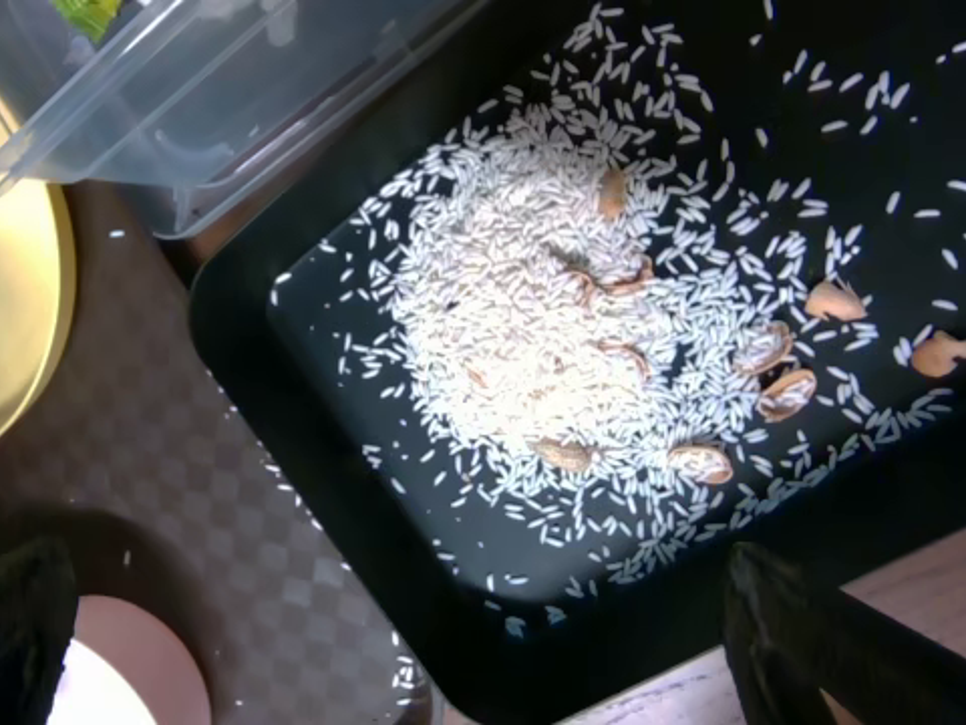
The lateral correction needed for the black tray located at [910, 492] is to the right.
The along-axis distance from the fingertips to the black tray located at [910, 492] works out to 8 cm.
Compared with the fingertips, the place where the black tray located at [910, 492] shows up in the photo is higher.
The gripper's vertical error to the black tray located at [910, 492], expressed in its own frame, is 4 cm down.
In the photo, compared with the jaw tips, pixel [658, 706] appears lower.
